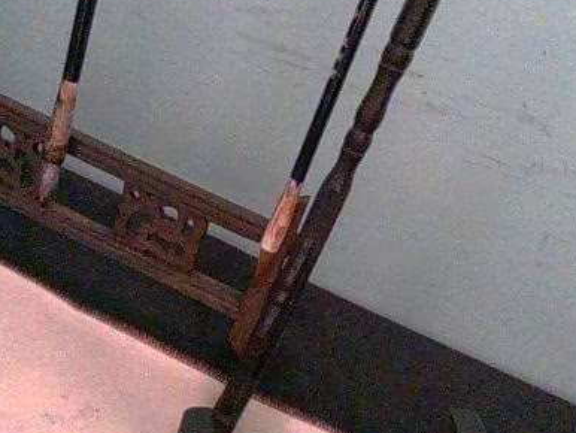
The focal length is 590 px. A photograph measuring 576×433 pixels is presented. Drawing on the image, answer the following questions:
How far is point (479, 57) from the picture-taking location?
390 millimetres

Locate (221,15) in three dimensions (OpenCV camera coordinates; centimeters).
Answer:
(-4.7, -14.4, 42.8)

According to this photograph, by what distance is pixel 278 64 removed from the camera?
429 millimetres

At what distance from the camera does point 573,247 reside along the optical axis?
0.413 meters

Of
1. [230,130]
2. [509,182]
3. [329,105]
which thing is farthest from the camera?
[230,130]

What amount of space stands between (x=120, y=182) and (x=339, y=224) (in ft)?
0.614

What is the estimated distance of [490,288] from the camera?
44.0cm

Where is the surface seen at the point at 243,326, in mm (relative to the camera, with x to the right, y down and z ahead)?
(-22, 56, 300)

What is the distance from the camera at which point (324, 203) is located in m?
0.273

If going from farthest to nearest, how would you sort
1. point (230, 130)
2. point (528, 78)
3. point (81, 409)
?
1. point (230, 130)
2. point (528, 78)
3. point (81, 409)

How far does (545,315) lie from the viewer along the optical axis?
17.13 inches

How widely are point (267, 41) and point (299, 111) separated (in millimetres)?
54

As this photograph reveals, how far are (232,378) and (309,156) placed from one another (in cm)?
11.6

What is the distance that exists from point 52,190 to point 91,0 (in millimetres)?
98

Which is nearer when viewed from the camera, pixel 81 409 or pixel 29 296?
pixel 81 409

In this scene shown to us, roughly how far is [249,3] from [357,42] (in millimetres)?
200

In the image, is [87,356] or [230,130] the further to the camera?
[230,130]

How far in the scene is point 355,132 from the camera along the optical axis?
26.3cm

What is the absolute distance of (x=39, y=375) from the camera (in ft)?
0.963

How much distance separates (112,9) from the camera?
1.475 feet

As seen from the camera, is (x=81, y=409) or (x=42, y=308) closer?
(x=81, y=409)

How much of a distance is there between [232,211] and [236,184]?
0.585ft

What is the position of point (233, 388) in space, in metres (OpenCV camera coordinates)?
(-0.027, 0.085, 0.287)
